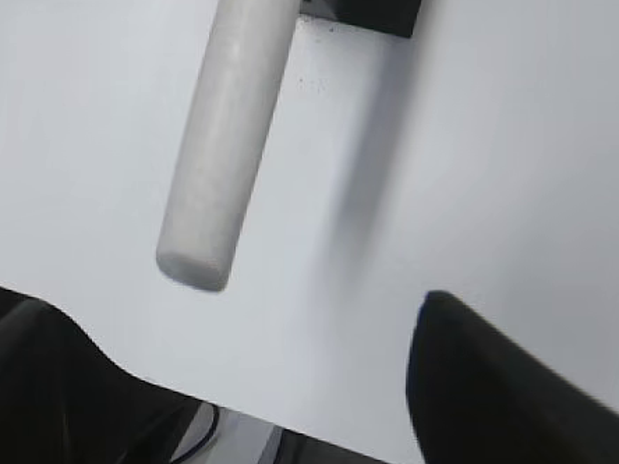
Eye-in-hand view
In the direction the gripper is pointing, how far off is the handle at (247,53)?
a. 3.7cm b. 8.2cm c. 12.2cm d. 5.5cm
d
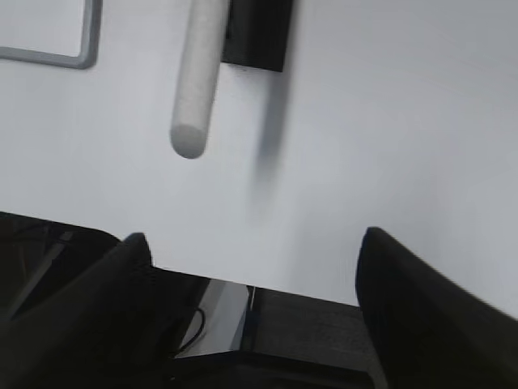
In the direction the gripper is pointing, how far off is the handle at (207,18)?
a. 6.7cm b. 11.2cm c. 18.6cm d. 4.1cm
b
